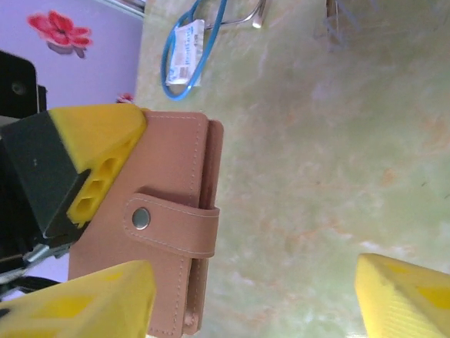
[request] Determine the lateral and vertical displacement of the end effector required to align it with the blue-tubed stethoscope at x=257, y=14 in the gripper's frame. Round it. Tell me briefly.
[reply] Go 0.01 meters right and 0.07 meters up.
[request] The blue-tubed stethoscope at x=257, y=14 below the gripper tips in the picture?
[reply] No.
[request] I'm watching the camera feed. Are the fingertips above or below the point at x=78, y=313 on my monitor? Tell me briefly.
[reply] In the photo, the fingertips are above the point at x=78, y=313.
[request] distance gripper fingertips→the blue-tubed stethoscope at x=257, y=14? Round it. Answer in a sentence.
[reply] The blue-tubed stethoscope at x=257, y=14 sits 0.35 meters from the gripper's fingertips.
